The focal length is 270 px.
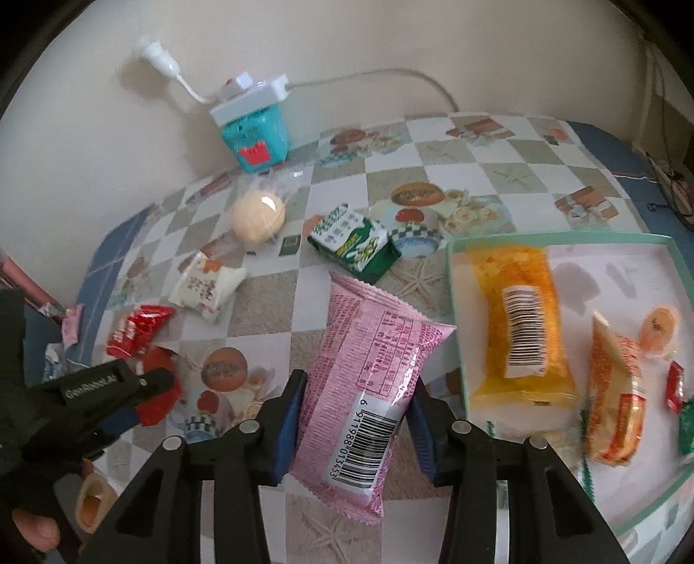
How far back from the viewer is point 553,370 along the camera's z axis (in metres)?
0.11

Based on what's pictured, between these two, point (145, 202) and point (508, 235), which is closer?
point (508, 235)

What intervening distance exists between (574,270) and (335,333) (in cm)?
20.7

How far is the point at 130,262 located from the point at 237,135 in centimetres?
28.9

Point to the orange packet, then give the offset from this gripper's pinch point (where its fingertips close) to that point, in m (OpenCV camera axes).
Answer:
[523, 321], offset (0.090, -0.028, -0.008)

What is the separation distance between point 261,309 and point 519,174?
30.7cm

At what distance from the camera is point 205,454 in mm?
63

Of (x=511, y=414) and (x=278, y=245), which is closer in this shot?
(x=511, y=414)

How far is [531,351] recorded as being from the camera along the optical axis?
0.12 meters

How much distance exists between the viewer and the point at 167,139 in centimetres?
32.5

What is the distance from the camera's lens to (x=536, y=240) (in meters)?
0.16

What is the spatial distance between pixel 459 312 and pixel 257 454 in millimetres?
151

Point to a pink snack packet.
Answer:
(369, 369)

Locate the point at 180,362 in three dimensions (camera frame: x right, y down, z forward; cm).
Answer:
(-16.8, 5.6, 21.9)

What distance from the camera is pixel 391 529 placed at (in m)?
0.12

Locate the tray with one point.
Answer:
(460,330)

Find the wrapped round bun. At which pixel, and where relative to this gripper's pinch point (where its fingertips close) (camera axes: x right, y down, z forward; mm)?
(258, 214), offset (-90, -124, 105)

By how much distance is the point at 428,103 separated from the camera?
0.32 meters

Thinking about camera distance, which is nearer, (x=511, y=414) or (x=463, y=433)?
(x=463, y=433)

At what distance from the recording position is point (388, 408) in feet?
0.30

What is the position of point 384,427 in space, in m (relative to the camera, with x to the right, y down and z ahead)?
(0.012, 0.044, 0.090)
